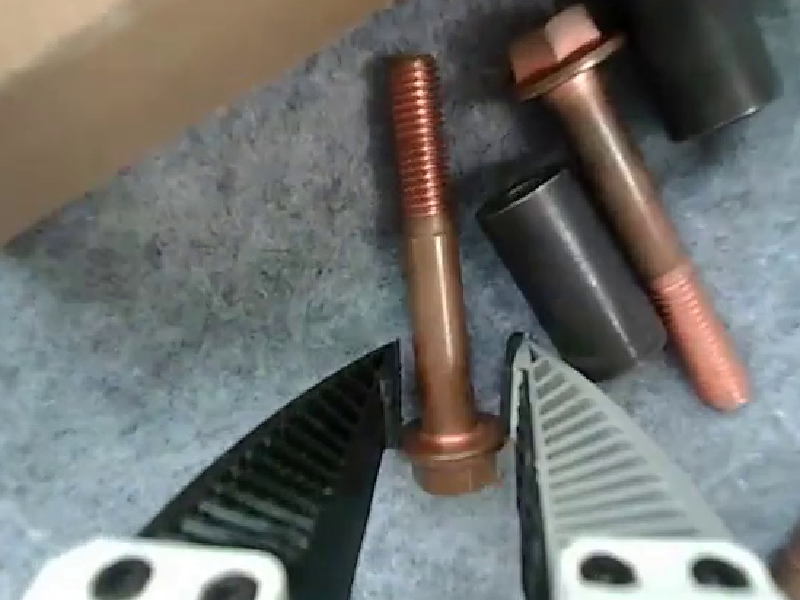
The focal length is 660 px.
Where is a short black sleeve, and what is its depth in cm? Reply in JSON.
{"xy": [570, 271], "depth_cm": 10.0}
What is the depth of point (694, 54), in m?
0.093
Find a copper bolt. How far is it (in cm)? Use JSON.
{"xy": [437, 280], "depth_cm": 10.6}
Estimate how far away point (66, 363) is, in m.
0.123
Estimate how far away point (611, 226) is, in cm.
10.5
